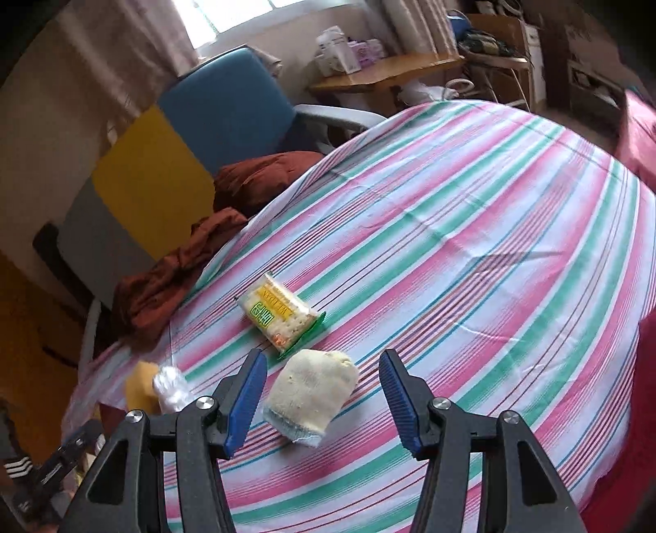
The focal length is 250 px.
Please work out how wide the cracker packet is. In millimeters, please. Around 49 millimetres across.
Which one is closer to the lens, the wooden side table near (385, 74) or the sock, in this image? The sock, I think.
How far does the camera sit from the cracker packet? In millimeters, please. About 243 millimetres.
